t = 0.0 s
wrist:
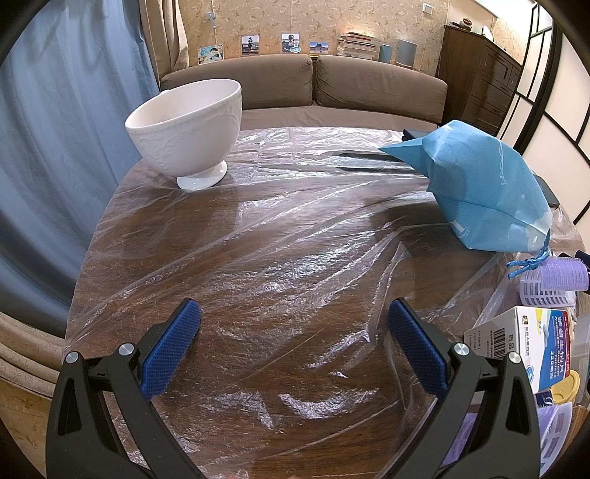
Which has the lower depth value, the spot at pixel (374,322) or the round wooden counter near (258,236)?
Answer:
spot at pixel (374,322)
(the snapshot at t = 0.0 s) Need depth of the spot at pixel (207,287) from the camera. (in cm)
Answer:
13.4
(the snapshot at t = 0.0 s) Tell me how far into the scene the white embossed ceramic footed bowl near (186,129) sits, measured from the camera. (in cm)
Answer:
12.7
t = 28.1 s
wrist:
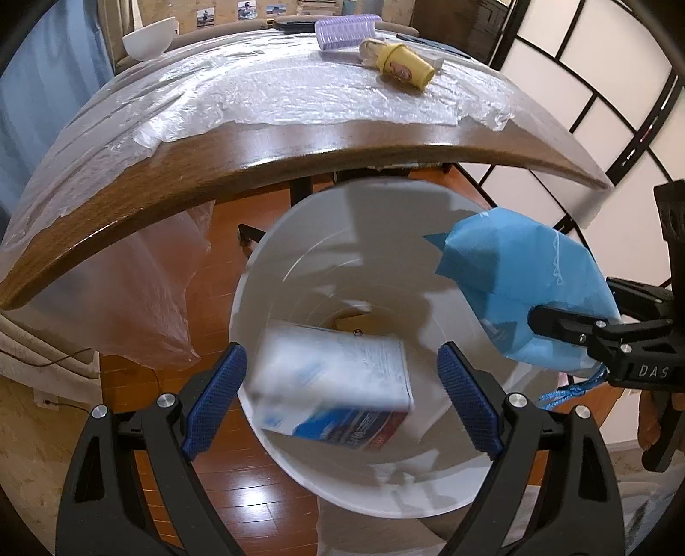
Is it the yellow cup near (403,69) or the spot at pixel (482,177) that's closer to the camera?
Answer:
yellow cup near (403,69)
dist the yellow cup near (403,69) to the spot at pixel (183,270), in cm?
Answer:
54.4
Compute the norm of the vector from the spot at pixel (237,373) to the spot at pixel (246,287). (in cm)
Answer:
5.7
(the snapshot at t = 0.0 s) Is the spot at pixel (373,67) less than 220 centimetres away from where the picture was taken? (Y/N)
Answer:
Y
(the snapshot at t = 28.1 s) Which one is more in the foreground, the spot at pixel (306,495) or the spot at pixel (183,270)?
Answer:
spot at pixel (183,270)
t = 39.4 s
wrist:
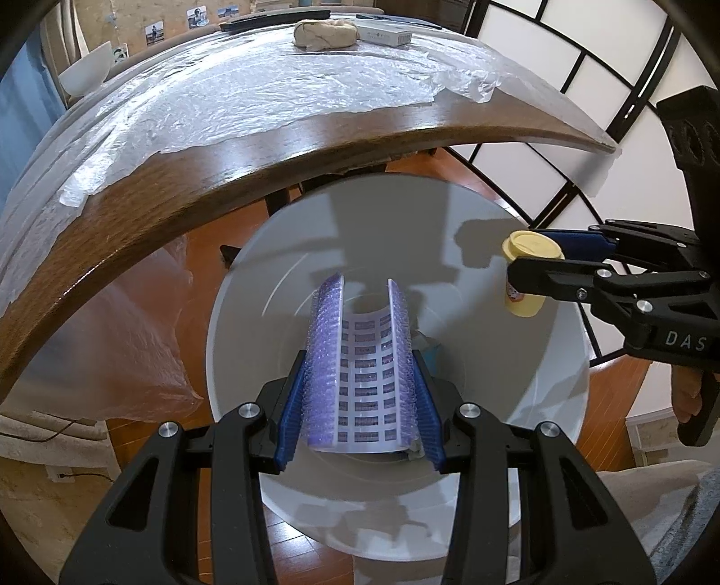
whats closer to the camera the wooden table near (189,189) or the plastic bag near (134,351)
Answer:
wooden table
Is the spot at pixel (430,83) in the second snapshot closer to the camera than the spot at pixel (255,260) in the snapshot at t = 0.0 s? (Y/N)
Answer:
N
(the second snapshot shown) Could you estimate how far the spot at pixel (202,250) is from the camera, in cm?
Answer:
57.1
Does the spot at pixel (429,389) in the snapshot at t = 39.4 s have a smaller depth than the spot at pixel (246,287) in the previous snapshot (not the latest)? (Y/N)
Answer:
Y
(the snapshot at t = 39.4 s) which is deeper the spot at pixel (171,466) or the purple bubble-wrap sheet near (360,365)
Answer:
purple bubble-wrap sheet near (360,365)
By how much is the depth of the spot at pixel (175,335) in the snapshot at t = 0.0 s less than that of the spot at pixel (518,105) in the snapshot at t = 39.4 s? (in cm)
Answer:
5.2
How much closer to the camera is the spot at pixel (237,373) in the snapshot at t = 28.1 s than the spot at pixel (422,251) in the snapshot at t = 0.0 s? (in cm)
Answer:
4.2
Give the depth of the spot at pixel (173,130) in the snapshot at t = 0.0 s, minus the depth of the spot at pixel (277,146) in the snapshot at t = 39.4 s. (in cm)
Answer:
3.5
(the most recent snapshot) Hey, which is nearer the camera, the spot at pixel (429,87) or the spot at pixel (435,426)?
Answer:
spot at pixel (435,426)
